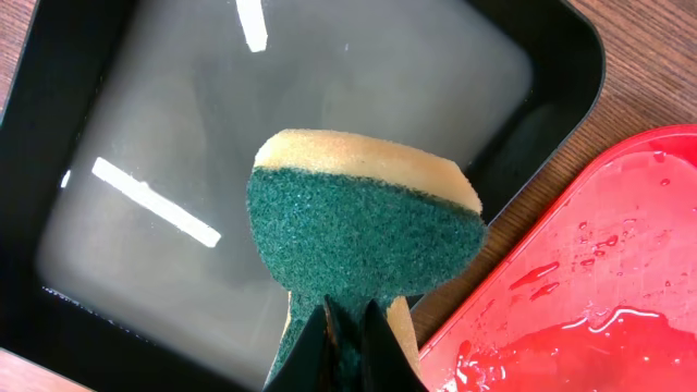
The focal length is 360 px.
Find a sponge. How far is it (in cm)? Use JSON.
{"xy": [364, 206], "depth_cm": 8.0}
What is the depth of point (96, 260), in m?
0.204
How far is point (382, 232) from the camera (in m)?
0.082
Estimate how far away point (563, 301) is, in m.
0.203
